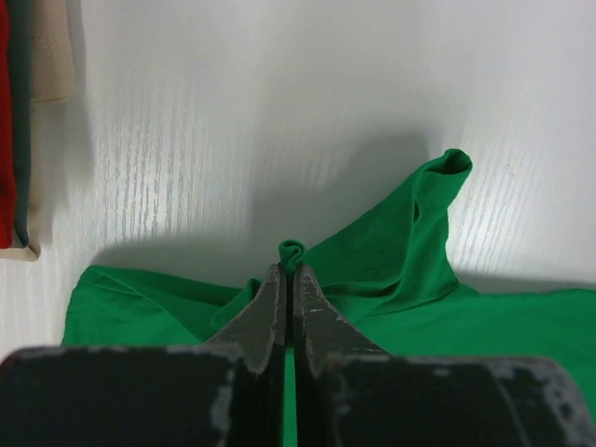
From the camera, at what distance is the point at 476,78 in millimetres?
197

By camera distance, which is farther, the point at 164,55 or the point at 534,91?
the point at 534,91

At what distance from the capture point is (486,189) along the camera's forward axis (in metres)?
0.216

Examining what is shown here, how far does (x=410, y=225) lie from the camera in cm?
19.0

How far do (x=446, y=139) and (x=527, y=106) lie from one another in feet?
0.149

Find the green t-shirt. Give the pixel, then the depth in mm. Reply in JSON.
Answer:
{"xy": [473, 335], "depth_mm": 241}

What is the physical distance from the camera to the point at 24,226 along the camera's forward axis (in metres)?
0.161

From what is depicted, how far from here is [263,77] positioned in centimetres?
18.4

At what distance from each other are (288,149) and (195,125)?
0.045 meters

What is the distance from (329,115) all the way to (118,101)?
9.6cm

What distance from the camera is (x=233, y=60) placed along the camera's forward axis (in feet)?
0.590

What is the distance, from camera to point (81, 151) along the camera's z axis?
0.182m

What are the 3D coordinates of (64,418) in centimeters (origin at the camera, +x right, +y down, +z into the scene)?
(-1.8, 1.5, 3.0)

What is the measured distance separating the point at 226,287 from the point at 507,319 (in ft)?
0.550

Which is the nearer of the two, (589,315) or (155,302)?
(155,302)

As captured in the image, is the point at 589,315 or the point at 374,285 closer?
the point at 374,285

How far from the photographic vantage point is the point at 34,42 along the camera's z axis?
0.498 feet

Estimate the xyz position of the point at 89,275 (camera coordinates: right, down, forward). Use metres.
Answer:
(-0.103, 0.026, 0.198)
